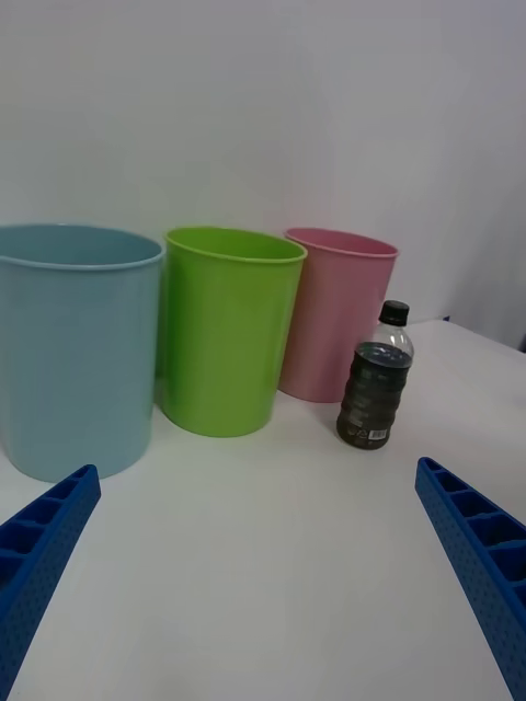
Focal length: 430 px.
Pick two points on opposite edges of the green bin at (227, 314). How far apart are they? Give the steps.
Real size ~ 26.5 cm
Edge pixels: (216, 435), (238, 230)
Apparent size = sqrt((238 - 216)**2 + (435 - 230)**2) = 206 px
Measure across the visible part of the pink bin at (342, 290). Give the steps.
Real size ~ 25.4 cm
Edge pixels: (336, 401), (342, 232)
Apparent size = sqrt((342 - 336)**2 + (401 - 232)**2) = 169 px
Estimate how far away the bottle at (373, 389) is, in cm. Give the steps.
Real size ~ 17.7 cm
Edge pixels: (356, 446), (399, 303)
Apparent size = sqrt((399 - 356)**2 + (446 - 303)**2) = 149 px
Distance = focal length * real size / apparent size = 430 * 17.7 / 149 = 51.1 cm
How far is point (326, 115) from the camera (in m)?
0.615
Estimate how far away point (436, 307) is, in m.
1.030
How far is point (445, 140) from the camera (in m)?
0.798
